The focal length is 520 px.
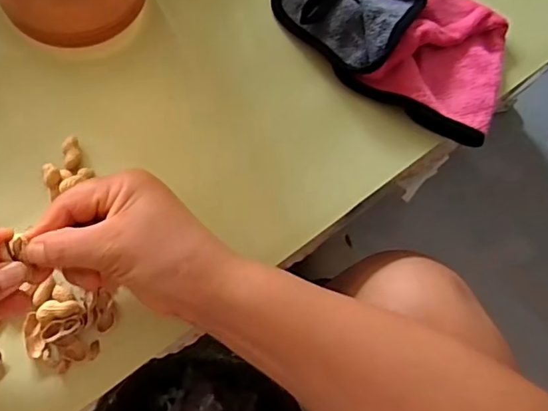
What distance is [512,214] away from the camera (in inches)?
50.38

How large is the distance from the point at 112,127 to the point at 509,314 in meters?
1.29

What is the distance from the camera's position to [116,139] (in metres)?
0.41

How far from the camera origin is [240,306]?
287 millimetres

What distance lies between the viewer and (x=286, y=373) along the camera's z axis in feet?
1.02

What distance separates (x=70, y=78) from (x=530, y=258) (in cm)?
115.8

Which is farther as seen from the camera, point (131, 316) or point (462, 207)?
point (462, 207)

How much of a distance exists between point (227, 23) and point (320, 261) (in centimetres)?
52.8

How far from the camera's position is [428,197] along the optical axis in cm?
155.8

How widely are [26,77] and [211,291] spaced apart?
24.8 cm

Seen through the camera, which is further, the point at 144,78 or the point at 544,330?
the point at 544,330

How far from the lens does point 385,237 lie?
153.9cm

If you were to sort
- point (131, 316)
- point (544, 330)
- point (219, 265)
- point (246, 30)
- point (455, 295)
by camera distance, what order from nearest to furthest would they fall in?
point (219, 265)
point (131, 316)
point (455, 295)
point (246, 30)
point (544, 330)

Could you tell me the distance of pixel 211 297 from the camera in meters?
0.29

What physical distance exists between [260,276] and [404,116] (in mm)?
207

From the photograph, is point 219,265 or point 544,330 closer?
point 219,265

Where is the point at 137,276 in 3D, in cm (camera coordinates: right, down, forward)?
(-7.5, 3.9, 28.0)

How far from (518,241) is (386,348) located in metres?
1.11

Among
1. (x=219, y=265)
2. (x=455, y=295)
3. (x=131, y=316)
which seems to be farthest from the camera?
(x=455, y=295)

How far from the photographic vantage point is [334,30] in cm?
43.0

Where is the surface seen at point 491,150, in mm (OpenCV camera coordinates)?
(490, -128, 1269)

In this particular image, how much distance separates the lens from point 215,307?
288mm

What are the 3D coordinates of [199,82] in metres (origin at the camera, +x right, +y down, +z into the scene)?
(-0.061, -0.101, 0.417)
